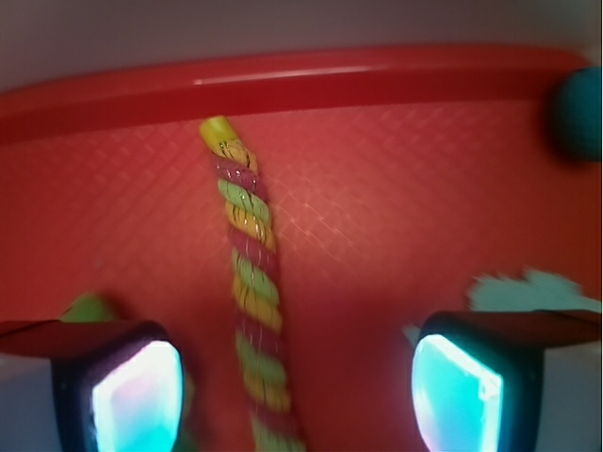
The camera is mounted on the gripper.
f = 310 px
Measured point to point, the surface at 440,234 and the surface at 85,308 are 5.8 inches apart.
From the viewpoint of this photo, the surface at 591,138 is 4.5 inches away.
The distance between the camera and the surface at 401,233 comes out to 5.3 inches.
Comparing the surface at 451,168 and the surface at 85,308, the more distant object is the surface at 451,168.
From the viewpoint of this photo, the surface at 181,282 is 5.3 inches away.
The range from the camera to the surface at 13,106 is 5.0 inches.
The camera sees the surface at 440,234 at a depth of 5.3 inches.
